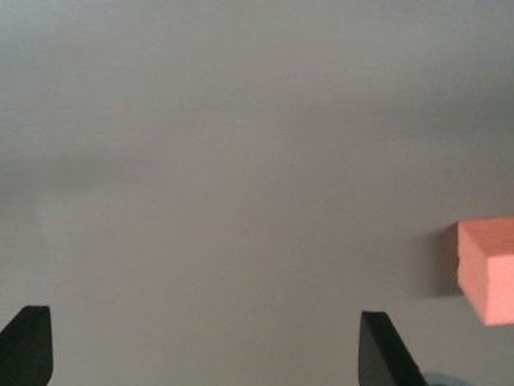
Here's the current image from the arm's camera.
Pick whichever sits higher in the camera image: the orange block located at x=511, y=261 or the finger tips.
the orange block located at x=511, y=261

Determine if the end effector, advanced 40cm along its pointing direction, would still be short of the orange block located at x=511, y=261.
no

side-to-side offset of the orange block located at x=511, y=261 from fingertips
8.6in to the right

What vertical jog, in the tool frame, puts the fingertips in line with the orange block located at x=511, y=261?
1.9in down

